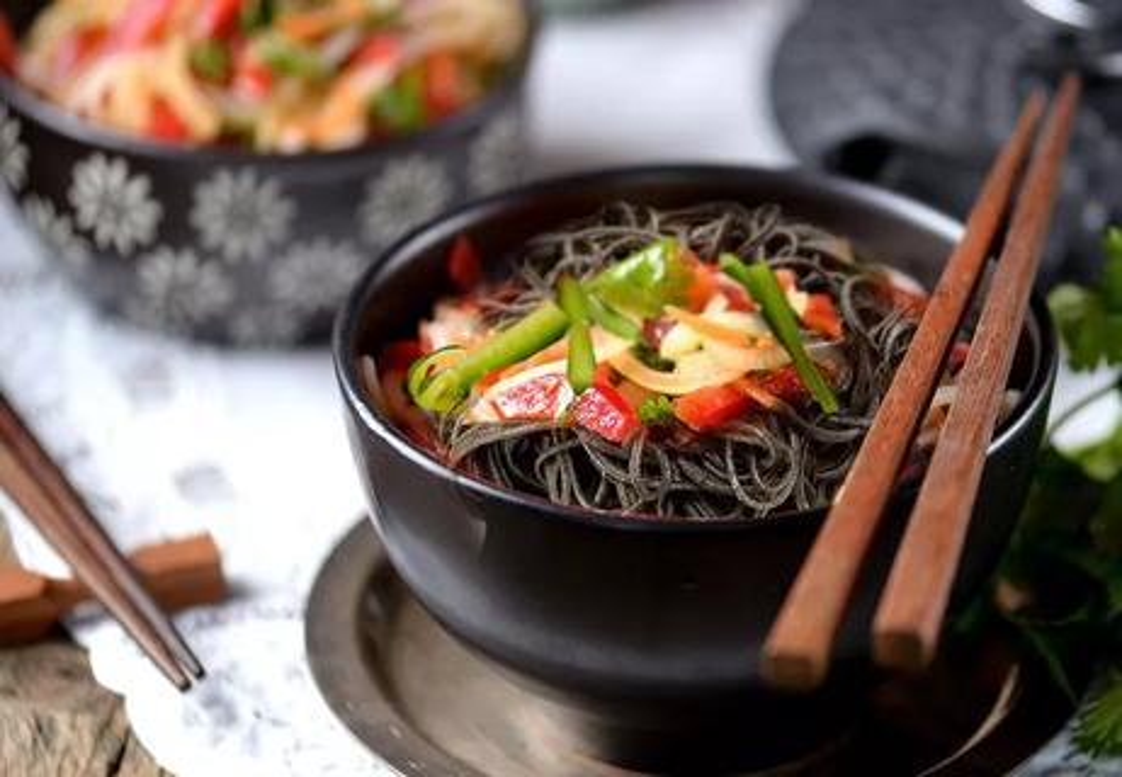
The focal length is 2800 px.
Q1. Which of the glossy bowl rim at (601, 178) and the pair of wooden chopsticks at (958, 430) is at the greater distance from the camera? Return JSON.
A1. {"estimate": "glossy bowl rim"}

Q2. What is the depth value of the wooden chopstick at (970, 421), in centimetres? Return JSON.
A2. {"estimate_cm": 50.9}

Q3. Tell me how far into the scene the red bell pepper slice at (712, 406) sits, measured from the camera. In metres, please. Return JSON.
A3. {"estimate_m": 0.554}

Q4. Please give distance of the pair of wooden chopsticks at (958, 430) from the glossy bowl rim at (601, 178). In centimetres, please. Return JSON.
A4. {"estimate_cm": 15.6}

